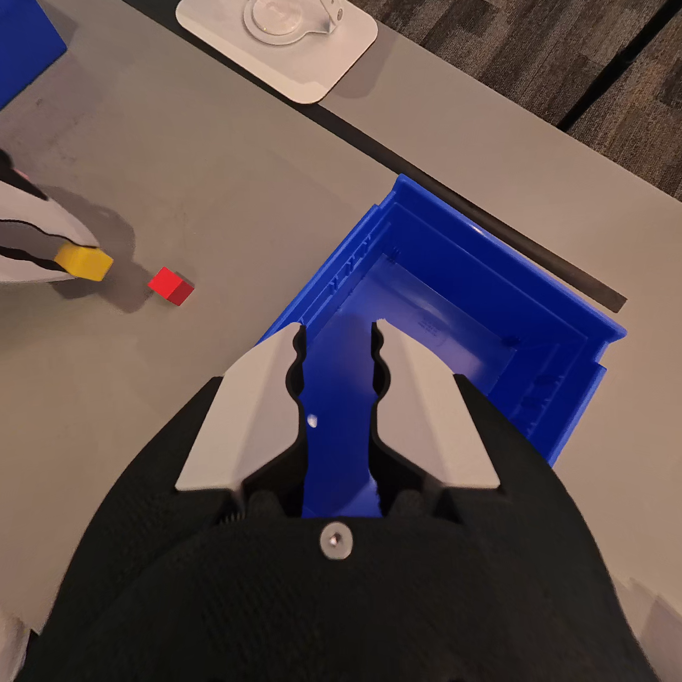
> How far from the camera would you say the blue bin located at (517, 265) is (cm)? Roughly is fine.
Along the camera's viewing axis, the blue bin located at (517, 265) is 23 cm out.
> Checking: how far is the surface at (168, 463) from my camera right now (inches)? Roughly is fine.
In this image, the depth of the surface at (168, 463) is roughly 3 in.
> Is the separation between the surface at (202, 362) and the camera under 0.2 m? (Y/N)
N.
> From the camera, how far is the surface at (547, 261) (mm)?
The surface at (547, 261) has a depth from the camera of 335 mm.
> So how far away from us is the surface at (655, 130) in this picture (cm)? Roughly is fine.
The estimated depth of the surface at (655, 130) from the camera is 124 cm.
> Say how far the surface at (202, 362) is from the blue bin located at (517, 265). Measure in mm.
The real-world distance between the surface at (202, 362) and the blue bin located at (517, 265) is approximately 305 mm.
